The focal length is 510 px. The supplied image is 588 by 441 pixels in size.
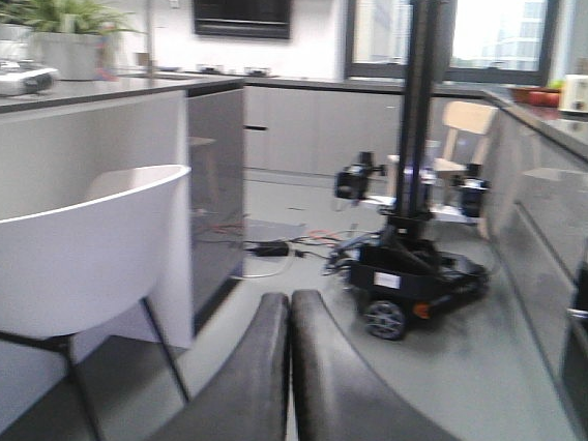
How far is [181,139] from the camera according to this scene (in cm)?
160.1

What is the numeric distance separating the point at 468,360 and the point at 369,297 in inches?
16.65

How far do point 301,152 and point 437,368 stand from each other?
2.518 metres

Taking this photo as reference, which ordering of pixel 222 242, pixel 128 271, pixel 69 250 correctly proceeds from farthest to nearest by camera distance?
1. pixel 222 242
2. pixel 128 271
3. pixel 69 250

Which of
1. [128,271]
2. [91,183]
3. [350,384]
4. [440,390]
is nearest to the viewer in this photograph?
[350,384]

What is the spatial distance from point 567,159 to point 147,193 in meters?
1.281

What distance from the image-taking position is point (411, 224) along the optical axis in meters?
2.140

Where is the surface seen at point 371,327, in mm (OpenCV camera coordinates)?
(297, 413, 2012)

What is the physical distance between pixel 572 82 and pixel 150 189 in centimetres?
182.2

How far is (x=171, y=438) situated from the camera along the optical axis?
0.066 m

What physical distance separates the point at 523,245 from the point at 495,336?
15.91 inches

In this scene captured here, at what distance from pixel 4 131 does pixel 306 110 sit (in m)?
2.921

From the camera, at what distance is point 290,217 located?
3.339 metres

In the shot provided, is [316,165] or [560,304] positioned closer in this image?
[560,304]

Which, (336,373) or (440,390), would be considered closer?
(336,373)

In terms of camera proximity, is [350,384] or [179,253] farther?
[179,253]

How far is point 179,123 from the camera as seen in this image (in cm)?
158.2

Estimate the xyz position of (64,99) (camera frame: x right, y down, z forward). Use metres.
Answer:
(-0.441, -0.232, 0.979)

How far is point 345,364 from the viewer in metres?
0.086

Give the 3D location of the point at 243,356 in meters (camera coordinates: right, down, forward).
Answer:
(-0.009, 0.023, 0.089)

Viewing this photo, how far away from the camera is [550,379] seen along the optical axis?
5.566 feet

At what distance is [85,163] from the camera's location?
1553 millimetres

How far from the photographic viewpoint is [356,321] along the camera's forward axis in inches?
82.88
